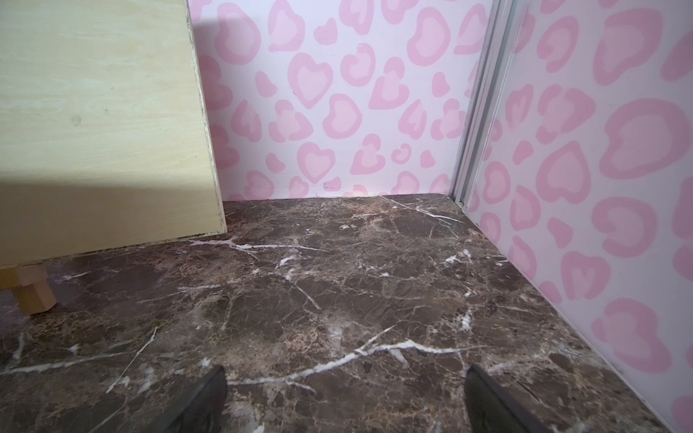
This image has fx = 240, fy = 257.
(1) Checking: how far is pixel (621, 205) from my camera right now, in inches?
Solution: 9.8 inches
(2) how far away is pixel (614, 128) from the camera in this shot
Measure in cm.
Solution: 25.2 centimetres
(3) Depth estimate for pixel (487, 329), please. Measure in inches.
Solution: 9.5 inches
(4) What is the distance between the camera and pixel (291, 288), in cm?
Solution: 28.1 centimetres
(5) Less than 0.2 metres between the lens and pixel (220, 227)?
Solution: no
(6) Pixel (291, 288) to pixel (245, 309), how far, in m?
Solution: 0.051 metres
